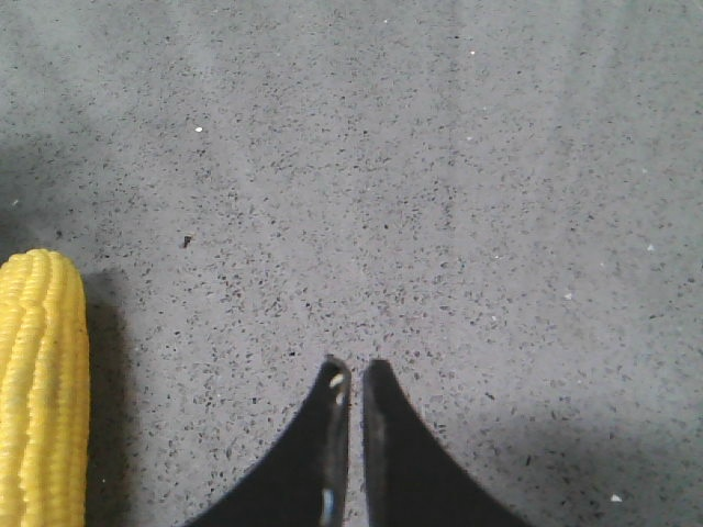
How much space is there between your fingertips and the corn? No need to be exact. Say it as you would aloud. Fifteen centimetres.
